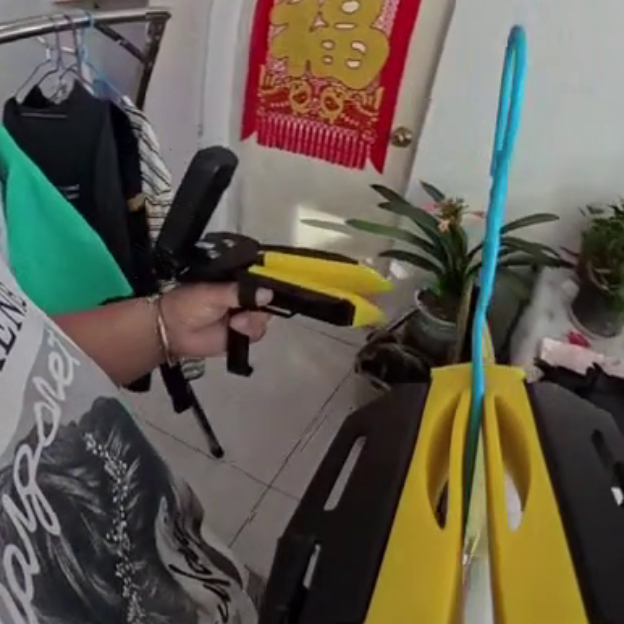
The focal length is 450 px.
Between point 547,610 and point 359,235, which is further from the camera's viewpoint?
point 359,235

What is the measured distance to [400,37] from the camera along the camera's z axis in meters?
1.328

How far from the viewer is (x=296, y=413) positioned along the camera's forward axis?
5.126 feet

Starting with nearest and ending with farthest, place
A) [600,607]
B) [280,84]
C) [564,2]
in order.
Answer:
[600,607]
[564,2]
[280,84]

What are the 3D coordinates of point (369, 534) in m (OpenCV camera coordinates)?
(0.008, 0.037, 0.070)

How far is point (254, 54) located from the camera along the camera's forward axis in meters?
1.594

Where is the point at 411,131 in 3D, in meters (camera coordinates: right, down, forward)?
(0.305, -0.615, 1.463)

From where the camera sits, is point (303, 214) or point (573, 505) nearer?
point (573, 505)

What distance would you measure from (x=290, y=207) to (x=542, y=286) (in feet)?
3.490

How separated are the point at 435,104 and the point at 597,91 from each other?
49.8 cm

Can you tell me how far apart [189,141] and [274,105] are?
0.342 metres

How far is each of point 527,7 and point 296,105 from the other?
2.826 feet

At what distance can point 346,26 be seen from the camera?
1.394m

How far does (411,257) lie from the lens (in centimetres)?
149.2

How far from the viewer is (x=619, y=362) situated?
90.3cm

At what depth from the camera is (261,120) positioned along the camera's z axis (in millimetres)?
1719

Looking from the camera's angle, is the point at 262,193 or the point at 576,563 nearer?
the point at 576,563

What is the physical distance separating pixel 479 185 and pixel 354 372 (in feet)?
2.641

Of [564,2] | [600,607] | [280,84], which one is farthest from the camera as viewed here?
[280,84]

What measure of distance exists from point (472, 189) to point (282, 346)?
0.932m

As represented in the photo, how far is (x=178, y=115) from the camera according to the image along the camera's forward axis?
163.9 cm

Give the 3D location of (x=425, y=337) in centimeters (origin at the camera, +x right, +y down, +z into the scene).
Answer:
(40.2, 8.6, 158.1)

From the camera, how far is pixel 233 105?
66.77 inches
